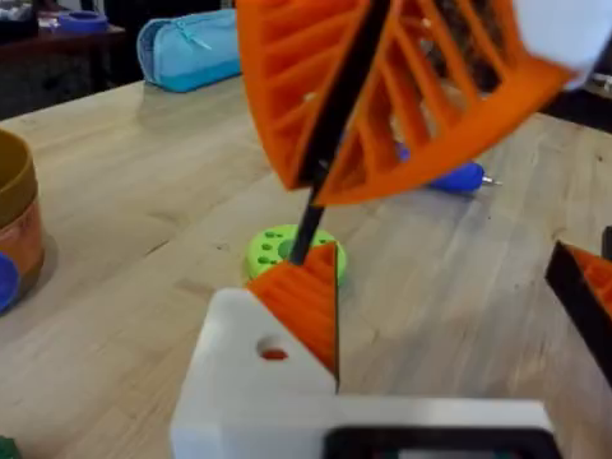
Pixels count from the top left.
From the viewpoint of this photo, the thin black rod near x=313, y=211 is 0.141 metres away.
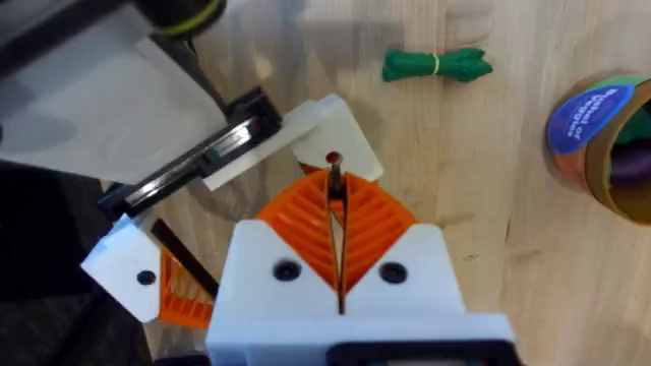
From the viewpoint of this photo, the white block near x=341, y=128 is 0.212 metres away.
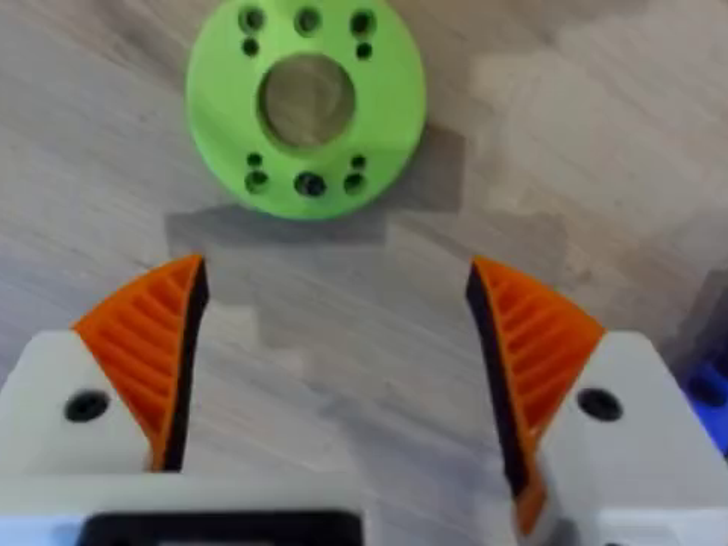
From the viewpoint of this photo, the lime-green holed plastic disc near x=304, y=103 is 0.226 metres away.
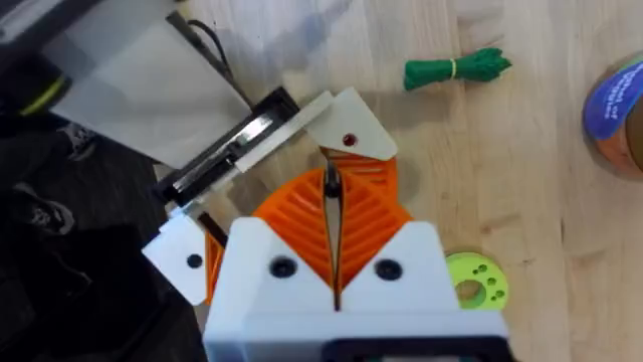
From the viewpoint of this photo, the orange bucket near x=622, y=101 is 0.330 metres away.
